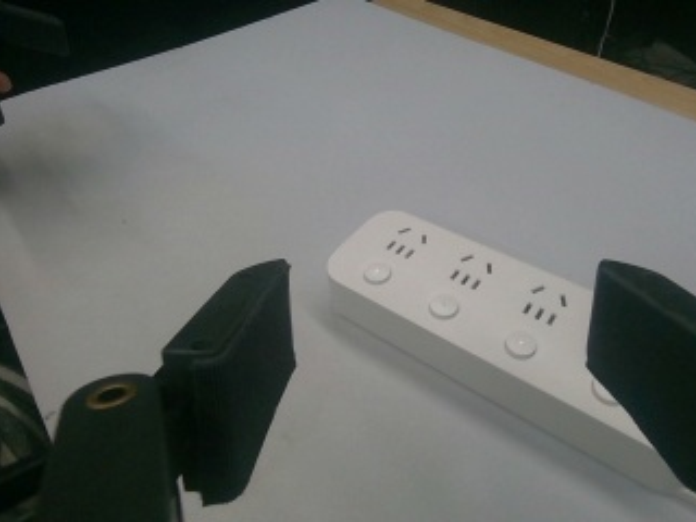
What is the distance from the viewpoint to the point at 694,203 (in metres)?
0.316

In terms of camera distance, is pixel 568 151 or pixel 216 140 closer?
pixel 568 151

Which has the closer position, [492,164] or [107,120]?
[492,164]

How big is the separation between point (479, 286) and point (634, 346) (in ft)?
0.529

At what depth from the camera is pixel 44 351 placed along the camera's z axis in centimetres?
28.2

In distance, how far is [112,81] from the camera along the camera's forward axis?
0.529m

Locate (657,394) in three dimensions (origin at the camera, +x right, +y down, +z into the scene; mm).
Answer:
(53, 23, 76)

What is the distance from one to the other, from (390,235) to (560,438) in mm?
137

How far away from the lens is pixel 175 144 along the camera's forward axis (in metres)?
0.428

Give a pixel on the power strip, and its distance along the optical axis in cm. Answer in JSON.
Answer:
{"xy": [473, 312], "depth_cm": 23.1}

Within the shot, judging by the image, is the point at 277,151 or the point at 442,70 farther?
the point at 442,70

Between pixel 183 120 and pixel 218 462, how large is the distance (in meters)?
0.437

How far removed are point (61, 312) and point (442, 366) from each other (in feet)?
0.759

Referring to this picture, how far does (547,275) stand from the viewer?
0.244 m

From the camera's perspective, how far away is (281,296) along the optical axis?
92 mm

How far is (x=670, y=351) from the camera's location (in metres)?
0.073

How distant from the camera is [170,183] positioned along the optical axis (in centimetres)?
38.7

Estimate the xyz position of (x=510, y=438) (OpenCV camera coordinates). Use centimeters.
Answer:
(7.7, 8.4, 21.9)
